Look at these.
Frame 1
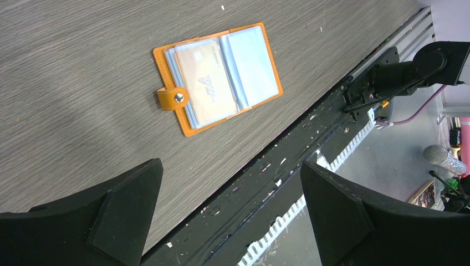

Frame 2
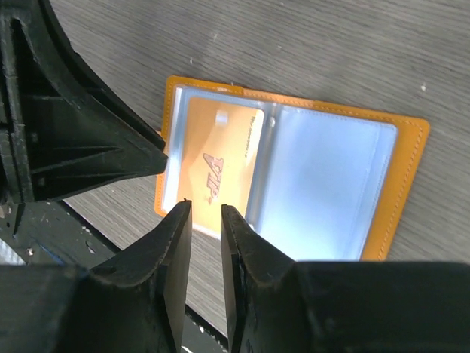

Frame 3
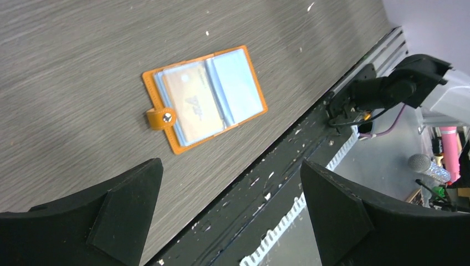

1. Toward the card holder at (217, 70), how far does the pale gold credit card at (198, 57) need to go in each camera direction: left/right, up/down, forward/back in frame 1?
2.2 cm to the right, 1.2 cm down, 1.5 cm forward
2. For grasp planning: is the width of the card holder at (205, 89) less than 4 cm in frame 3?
no
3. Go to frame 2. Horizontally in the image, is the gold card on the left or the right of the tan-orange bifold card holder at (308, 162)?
left
